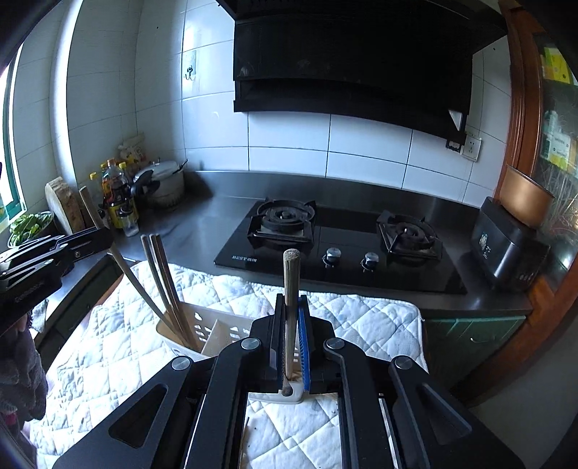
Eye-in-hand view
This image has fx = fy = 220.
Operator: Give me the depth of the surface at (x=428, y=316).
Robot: approx. 46.7 centimetres
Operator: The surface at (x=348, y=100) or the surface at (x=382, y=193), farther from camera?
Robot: the surface at (x=382, y=193)
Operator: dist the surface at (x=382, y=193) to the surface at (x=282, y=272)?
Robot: approx. 55.3 centimetres
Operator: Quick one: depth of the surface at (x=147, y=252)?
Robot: approx. 22.4 centimetres
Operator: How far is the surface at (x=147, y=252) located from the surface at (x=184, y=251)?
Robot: approx. 42.8 centimetres
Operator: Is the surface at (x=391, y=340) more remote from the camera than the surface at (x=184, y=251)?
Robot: no
